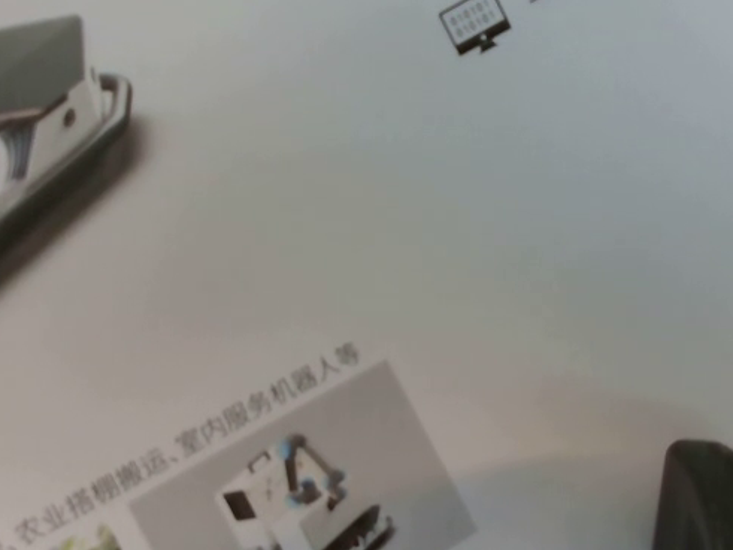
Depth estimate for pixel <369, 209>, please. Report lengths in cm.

about 12.3 cm

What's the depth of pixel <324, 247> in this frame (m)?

about 0.122 m

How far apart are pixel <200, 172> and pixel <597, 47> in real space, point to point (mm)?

about 58 mm

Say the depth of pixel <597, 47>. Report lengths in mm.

about 128 mm

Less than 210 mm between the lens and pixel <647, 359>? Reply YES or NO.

YES

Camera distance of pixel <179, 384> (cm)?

about 11.8 cm

